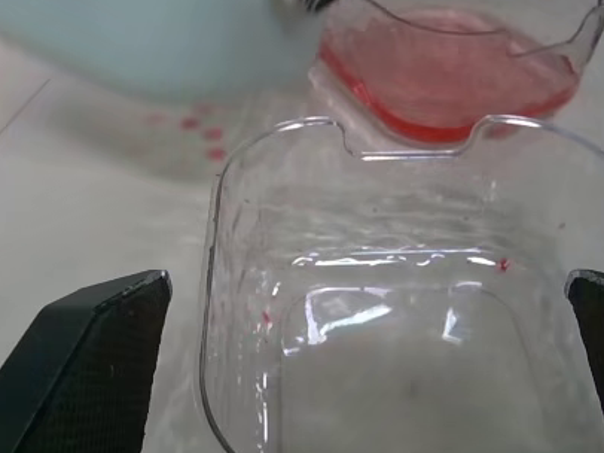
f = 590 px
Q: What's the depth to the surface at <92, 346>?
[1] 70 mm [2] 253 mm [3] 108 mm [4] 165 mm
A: 1
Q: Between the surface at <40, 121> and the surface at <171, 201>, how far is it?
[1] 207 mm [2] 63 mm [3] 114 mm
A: 3
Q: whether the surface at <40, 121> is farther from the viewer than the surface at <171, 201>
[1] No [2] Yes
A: 2
